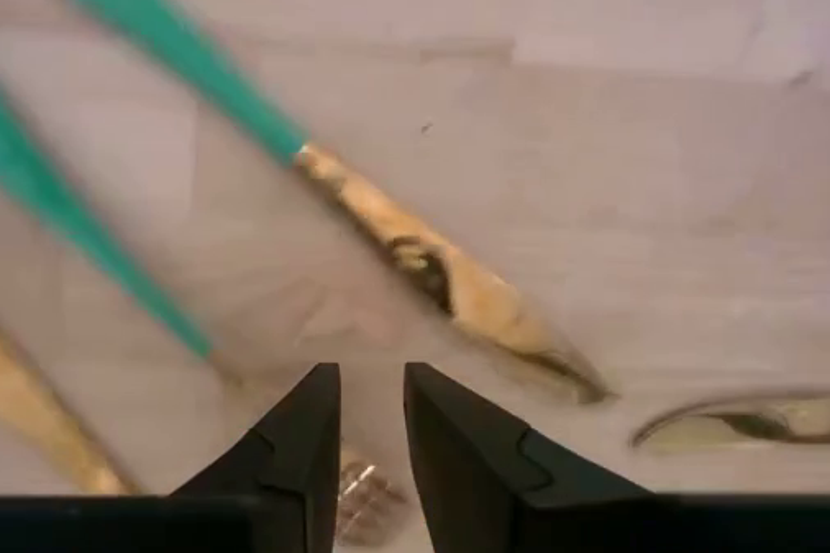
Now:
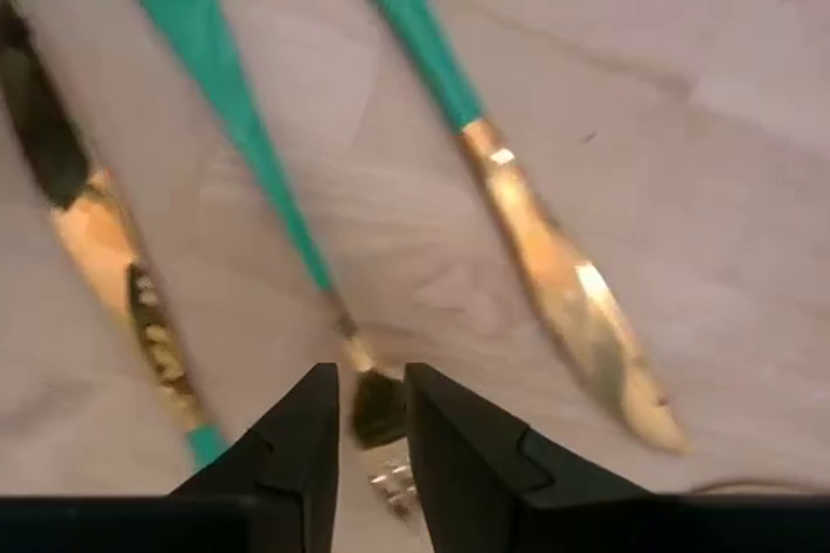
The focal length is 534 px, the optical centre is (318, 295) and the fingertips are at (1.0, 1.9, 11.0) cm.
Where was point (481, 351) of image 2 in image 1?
[385, 362]
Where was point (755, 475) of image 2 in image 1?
[685, 402]
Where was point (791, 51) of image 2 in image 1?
out of view
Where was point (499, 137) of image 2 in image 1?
[335, 154]
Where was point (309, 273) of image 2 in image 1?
[186, 344]
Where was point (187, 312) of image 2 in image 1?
[90, 408]
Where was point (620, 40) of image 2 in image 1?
[425, 26]
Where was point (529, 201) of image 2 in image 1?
[388, 206]
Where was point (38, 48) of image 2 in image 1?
out of view
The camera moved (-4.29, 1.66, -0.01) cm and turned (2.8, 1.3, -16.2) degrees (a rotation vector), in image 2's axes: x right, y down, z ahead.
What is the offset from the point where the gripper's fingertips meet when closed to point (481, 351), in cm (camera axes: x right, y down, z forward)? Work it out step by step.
In image 1: (385, 362)
Lens distortion: small
Without the rotation = (385, 362) rotated by (-2.8, -1.3, 16.2) degrees = (348, 403)
Parallax in x = 348 − 481 = -133 px
Pixels from centre = 348 − 318 = 30 px
Depth = (focal length × move right − pixels from centre × move ahead) / parallax = (534 × (-4.29) − 30 × (-0.01)) / (-133) = (-2290.86 − (-0.3)) / (-133) = -2290.56 / (-133) = 17.2 cm
Right of the camera = (x − centre x) × depth / focal length = (481 − 318) × 17.2 / 534 = 5.3 cm
Down from the camera = (y − centre y) × depth / focal length = (351 − 295) × 17.2 / 534 = 1.8 cm
From the fingertips = (right, down, depth) − fingertips = (5.3, 1.8, 17.2) − (1.0, 1.9, 11.0) = (4.3, -0.1, 6.2) cm
If I closed now, would that point be between the fingertips? no
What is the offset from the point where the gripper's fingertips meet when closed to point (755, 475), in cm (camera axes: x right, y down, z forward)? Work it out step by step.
In image 1: (685, 402)
Lens distortion: small
Without the rotation = (685, 402) rotated by (-2.8, -1.3, 16.2) degrees = (625, 524)
Parallax in x = 625 − 755 = -130 px
Pixels from centre = 625 − 318 = 307 px
Depth = (focal length × move right − pixels from centre × move ahead) / parallax = (534 × (-4.29) − 307 × (-0.01)) / (-130) = (-2290.86 − (-3.07)) / (-130) = -2287.79 / (-130) = 17.6 cm
Right of the camera ≈ 14.6 cm
Down from the camera ≈ 6.0 cm
From the fingertips = (right, down, depth) − fingertips = (14.6, 6.0, 17.6) − (1.0, 1.9, 11.0) = (13.6, 4.1, 6.6) cm
If I closed now, would that point be between the fingertips? no
